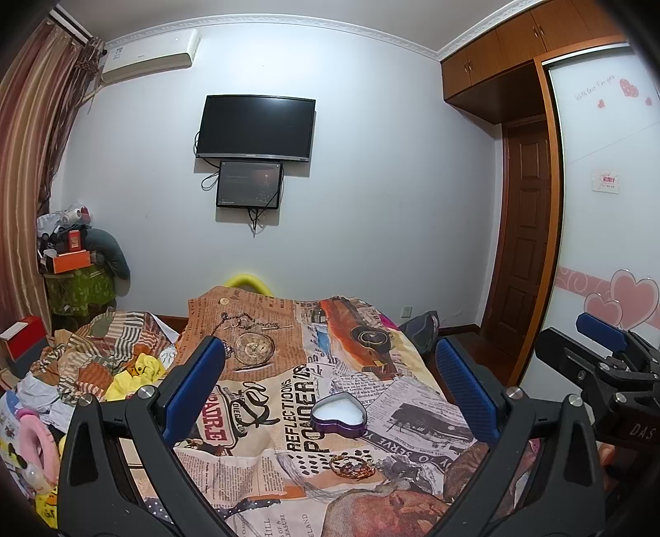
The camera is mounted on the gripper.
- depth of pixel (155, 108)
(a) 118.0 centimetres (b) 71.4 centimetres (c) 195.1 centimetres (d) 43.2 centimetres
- a
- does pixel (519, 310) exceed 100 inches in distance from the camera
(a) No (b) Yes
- a
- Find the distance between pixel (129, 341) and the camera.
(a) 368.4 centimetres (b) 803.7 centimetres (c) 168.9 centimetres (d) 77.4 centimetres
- d
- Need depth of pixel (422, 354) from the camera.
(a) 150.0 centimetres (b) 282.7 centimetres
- a
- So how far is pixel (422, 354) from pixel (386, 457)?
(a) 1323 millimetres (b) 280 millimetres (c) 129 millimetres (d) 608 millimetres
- a
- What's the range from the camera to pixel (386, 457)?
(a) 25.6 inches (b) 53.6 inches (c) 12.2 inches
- c
